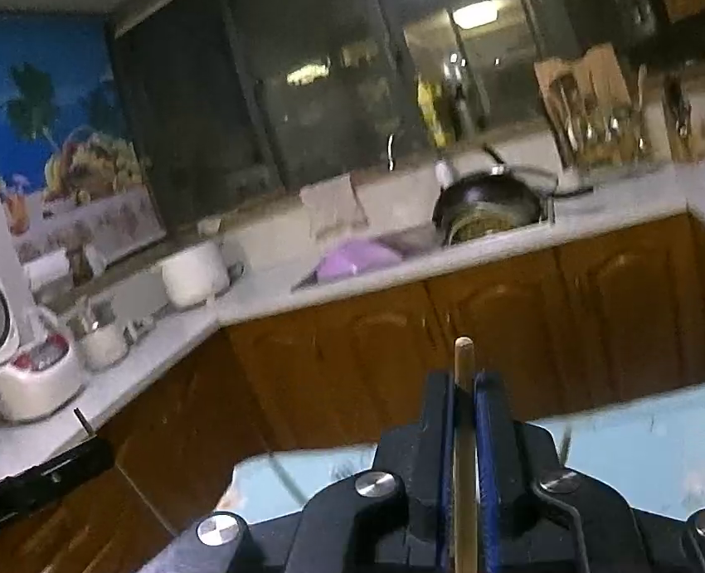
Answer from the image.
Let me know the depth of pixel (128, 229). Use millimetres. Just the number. 2204
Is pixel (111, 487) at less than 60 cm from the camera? Nope
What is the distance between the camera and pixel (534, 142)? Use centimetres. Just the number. 156.3
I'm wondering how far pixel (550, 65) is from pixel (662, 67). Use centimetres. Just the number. 47.8
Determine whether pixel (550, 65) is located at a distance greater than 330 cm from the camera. Nope
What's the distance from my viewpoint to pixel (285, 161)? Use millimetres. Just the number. 2150
